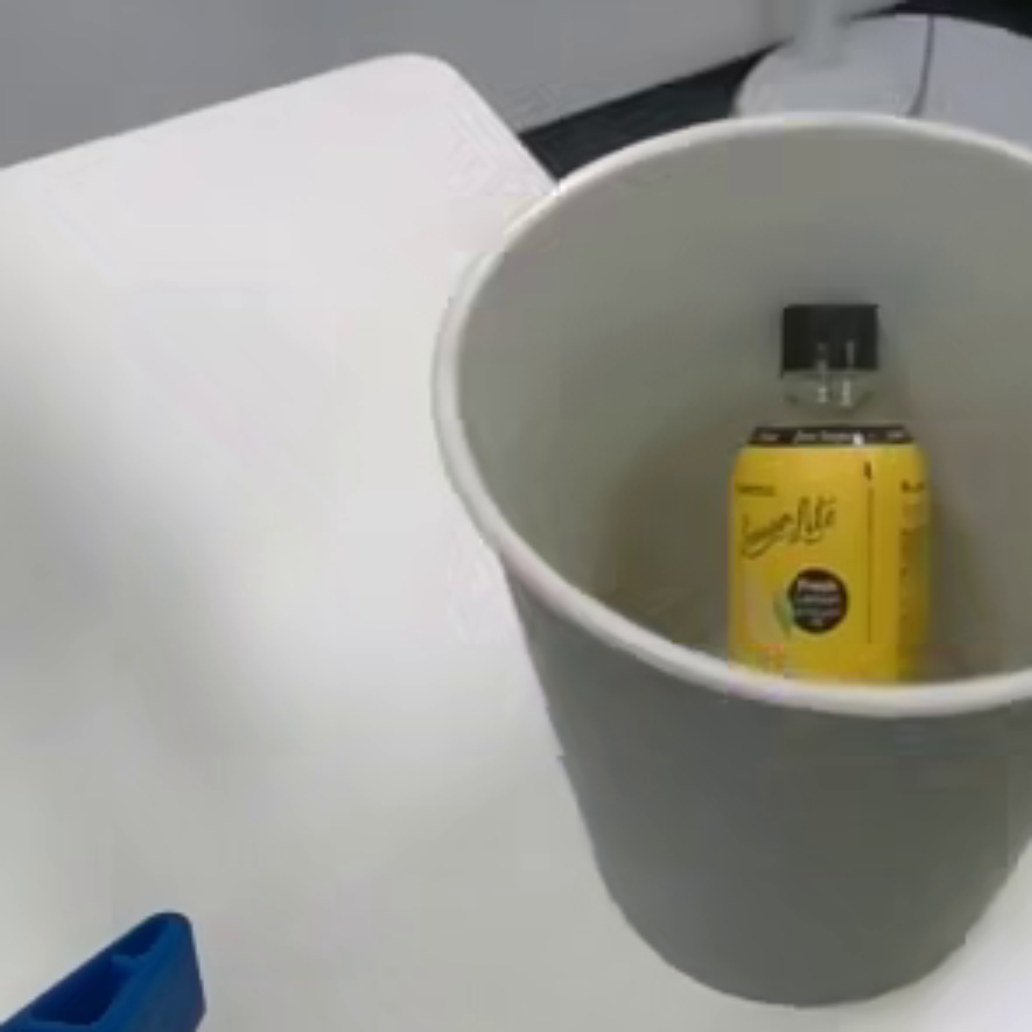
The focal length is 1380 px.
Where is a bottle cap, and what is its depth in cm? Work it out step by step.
Position in the image: (806, 341)
Endpoints: (781, 339), (876, 339)
Span in the image = 876 − 781 = 95 px
True span ≈ 2.9 cm
Distance = focal length × true span / span in the image = 1380 × 2.9 / 95 = 42.1 cm
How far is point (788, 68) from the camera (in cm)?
207.7
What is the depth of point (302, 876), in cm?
49.6
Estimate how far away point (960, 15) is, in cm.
225.5
